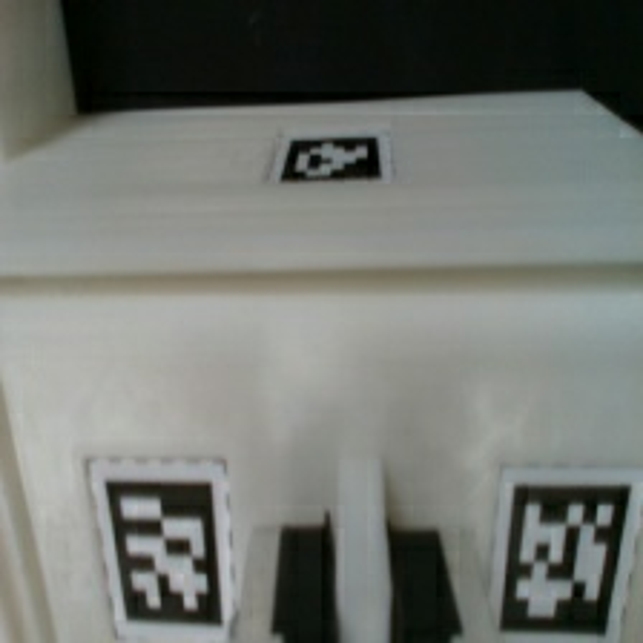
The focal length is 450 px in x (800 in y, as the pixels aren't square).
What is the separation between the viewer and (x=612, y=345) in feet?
0.239

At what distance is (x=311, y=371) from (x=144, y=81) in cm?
7.7

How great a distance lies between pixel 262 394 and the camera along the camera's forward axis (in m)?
0.071

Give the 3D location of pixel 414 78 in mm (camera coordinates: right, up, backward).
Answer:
(23, 35, -117)

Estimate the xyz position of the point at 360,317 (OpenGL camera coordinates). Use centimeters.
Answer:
(0.6, 0.0, -7.5)

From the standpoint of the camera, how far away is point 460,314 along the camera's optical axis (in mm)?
73

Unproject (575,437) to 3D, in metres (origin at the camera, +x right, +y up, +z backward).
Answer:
(0.043, -0.012, -0.078)

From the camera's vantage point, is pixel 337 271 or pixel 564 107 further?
pixel 564 107

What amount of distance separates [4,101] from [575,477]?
0.366ft

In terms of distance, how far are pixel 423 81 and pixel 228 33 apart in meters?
0.051

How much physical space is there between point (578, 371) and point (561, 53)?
60 millimetres

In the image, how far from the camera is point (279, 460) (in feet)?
0.230

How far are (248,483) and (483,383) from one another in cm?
4.0

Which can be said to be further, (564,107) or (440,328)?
(564,107)

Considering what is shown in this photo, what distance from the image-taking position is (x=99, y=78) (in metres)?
0.123

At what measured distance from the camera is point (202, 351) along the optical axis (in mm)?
67

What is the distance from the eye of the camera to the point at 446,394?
7.7 cm

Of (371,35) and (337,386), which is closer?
(337,386)

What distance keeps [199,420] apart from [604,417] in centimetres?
6.6

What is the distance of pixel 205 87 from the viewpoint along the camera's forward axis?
0.121 meters

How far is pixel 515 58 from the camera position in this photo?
0.115m
